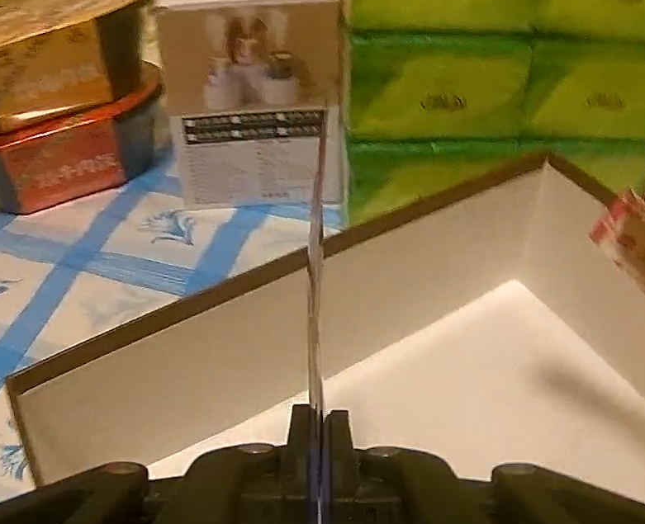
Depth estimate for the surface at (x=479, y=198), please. 36.0 centimetres.
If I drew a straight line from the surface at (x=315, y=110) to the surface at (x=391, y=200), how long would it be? 9.1 centimetres.
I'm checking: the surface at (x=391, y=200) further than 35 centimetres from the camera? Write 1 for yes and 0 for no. 1
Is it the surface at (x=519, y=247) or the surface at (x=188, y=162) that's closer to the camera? The surface at (x=519, y=247).
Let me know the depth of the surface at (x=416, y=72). 41.2 centimetres.
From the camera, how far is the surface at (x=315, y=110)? 46.3 centimetres.
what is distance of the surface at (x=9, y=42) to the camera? 41.2 centimetres.
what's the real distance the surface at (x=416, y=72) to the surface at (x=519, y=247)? 14.3 centimetres.
